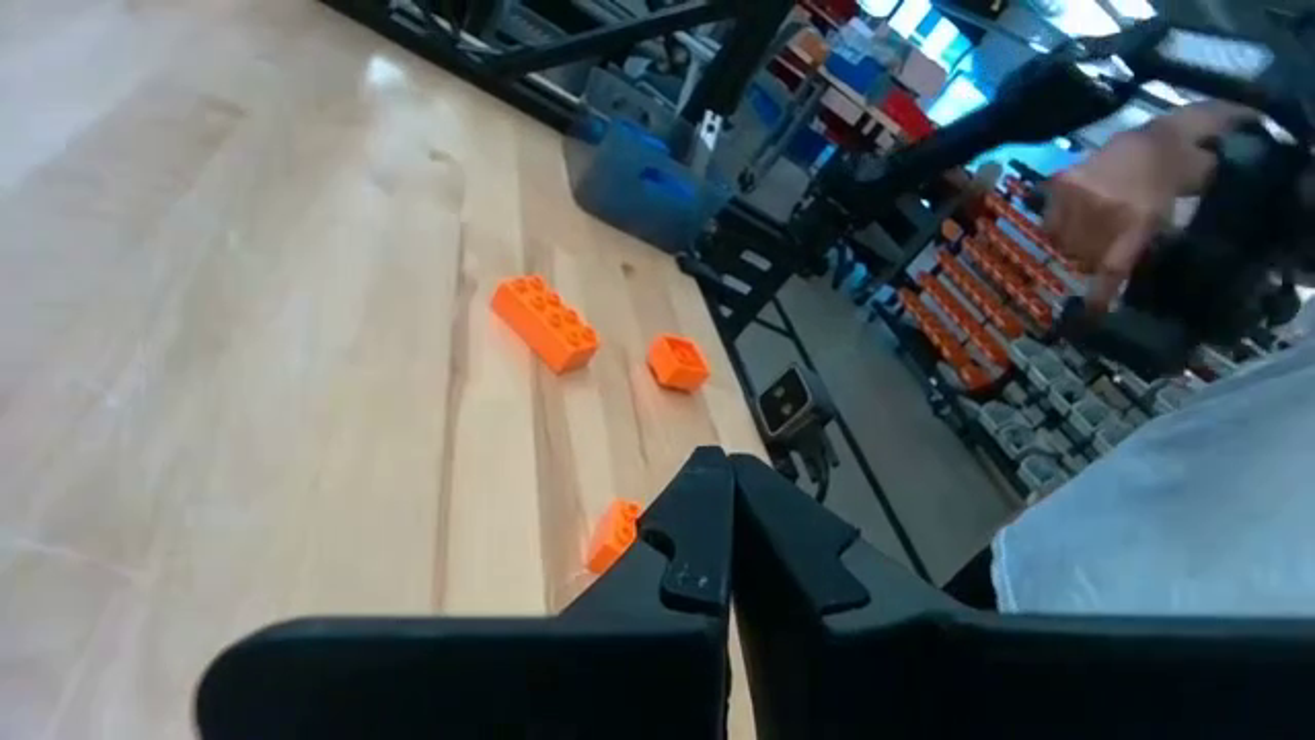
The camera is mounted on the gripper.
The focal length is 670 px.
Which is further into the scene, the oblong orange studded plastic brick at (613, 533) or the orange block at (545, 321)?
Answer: The orange block
